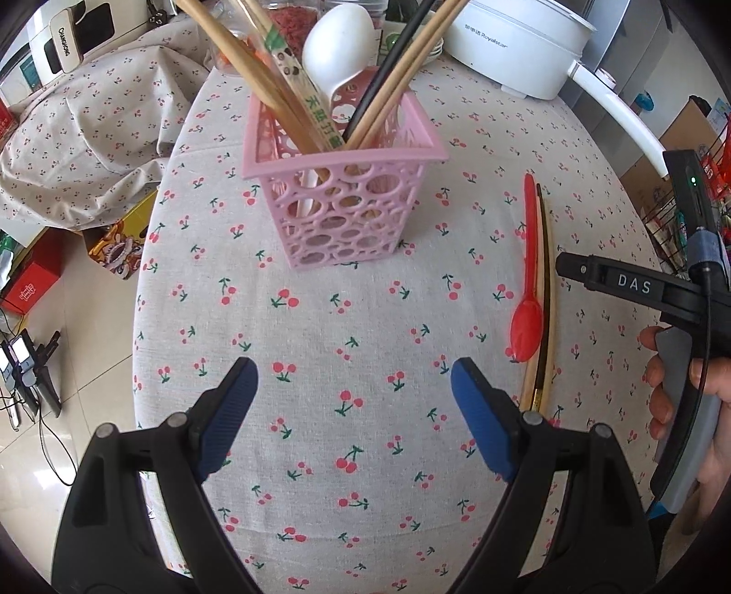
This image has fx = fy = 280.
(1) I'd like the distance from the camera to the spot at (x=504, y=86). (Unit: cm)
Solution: 28.2 centimetres
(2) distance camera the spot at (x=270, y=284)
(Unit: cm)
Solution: 17.6 centimetres
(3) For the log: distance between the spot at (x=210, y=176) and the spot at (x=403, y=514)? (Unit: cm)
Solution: 28.5 centimetres
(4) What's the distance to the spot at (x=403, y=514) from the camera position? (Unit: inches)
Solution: 5.0 inches
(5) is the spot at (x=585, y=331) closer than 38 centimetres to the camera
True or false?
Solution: True
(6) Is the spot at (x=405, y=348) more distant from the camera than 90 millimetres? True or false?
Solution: True
